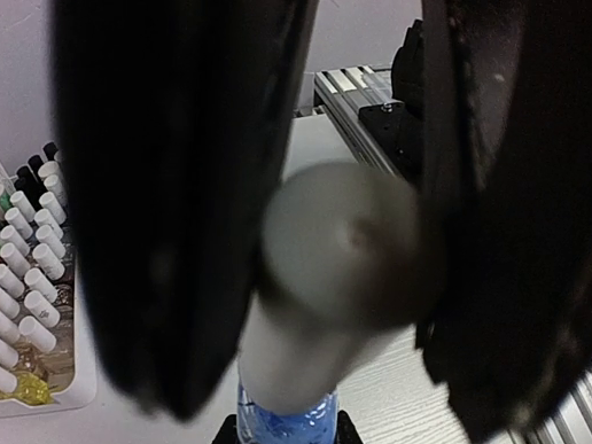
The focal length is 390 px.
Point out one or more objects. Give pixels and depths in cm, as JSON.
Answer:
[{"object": "small blue polish bottle", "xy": [287, 436], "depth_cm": 6.3}, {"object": "white tray", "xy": [10, 395], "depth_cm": 21.5}]

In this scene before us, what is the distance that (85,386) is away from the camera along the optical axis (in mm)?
243

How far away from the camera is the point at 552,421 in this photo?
233 millimetres

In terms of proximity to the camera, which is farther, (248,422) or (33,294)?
(33,294)

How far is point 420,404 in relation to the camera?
0.853ft

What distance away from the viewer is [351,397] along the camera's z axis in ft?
0.871

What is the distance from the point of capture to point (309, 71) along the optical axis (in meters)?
0.504

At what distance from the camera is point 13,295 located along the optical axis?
0.850 feet

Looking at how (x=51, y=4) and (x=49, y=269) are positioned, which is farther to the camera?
(x=51, y=4)

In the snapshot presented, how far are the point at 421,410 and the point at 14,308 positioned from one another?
325 millimetres

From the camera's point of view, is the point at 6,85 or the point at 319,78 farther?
the point at 319,78

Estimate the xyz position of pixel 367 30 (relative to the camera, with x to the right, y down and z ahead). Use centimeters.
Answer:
(9.8, -25.9, 48.1)

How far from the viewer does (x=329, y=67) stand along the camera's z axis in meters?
0.507

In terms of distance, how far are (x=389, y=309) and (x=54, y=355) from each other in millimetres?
296

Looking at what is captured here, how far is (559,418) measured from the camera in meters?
0.233

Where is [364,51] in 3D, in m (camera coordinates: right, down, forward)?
(0.096, -0.238, 0.506)

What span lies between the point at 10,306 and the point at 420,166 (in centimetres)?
39.6

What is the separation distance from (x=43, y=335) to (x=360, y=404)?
0.237 metres
